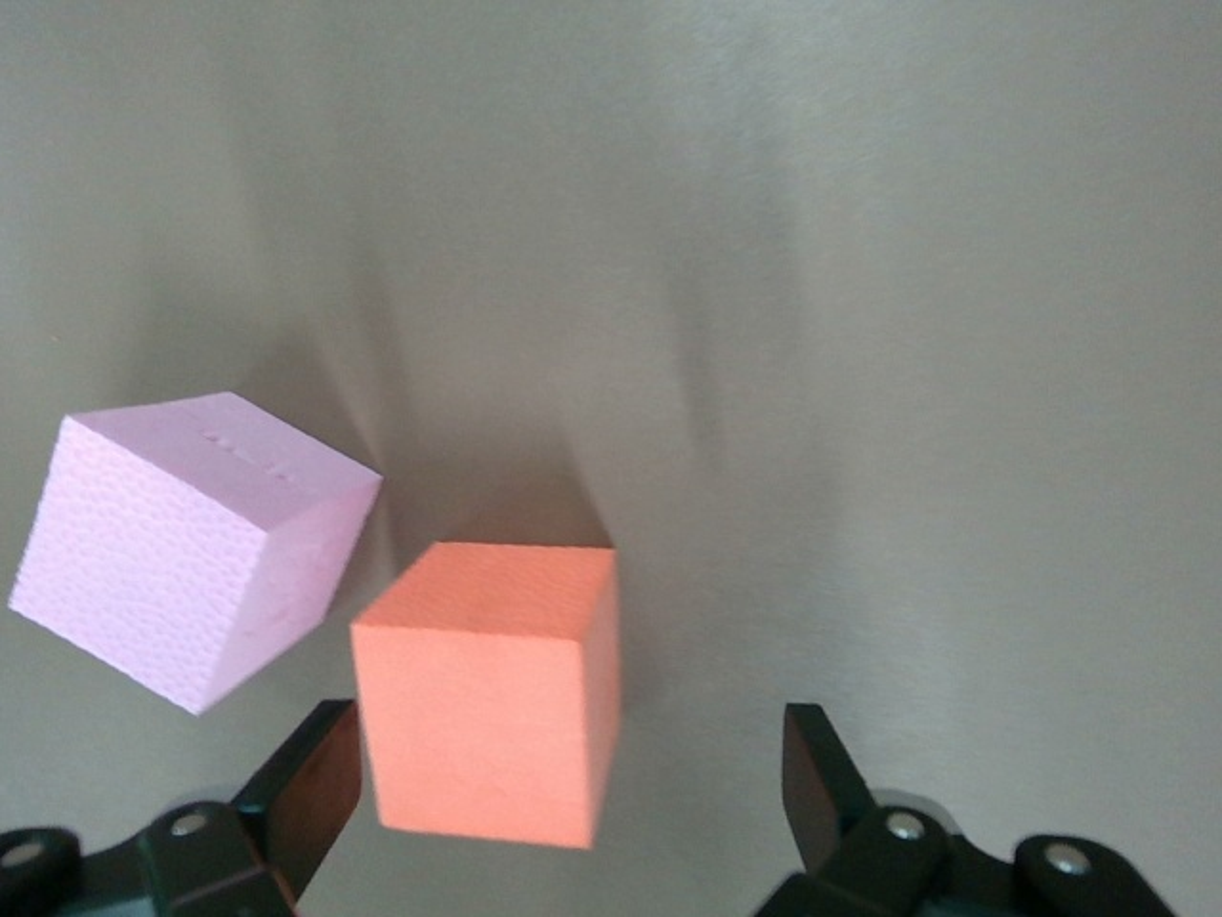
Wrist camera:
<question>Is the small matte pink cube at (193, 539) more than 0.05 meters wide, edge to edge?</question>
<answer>yes</answer>
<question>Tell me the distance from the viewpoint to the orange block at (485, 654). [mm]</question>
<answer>around 184 millimeters</answer>
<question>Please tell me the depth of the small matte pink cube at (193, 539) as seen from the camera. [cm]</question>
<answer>around 18.5 centimeters</answer>
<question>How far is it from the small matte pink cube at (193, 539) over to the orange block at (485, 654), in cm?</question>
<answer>around 7.9 centimeters</answer>
